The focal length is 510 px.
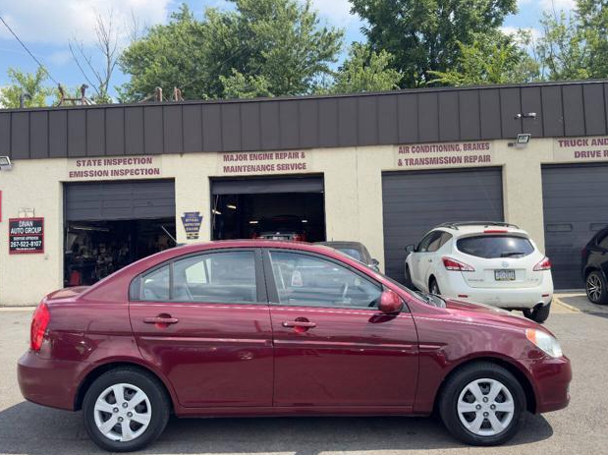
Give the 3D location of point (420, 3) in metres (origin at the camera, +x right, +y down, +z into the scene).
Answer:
(6.68, -12.81, 29.48)

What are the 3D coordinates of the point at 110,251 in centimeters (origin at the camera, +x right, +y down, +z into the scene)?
(-617, 75, 1640)

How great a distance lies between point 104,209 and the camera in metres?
13.2

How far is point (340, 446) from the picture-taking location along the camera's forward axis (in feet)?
13.3

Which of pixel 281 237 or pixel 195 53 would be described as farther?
pixel 195 53

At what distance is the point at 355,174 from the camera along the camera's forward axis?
12733 mm

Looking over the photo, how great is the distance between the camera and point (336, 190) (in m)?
12.7

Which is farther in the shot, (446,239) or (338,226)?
(338,226)

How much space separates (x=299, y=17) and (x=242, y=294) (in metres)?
27.9

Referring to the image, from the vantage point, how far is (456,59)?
30.7 m

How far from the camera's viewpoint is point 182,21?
38614 mm

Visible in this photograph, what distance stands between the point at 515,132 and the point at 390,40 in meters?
20.4

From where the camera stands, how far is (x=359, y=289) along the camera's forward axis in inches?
164

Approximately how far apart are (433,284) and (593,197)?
5937mm

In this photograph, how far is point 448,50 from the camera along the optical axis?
30831mm

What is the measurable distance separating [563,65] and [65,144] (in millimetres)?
33411

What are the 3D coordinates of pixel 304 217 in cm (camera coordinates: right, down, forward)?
(0, -40, 2083)

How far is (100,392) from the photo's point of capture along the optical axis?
3.97 metres

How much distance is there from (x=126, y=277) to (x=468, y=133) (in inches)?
407

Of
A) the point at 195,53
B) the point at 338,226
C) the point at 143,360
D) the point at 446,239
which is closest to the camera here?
the point at 143,360

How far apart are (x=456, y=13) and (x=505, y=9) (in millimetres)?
3473

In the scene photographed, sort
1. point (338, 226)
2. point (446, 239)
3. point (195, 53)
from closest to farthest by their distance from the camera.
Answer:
point (446, 239)
point (338, 226)
point (195, 53)

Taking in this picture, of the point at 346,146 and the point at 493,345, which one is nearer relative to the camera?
the point at 493,345
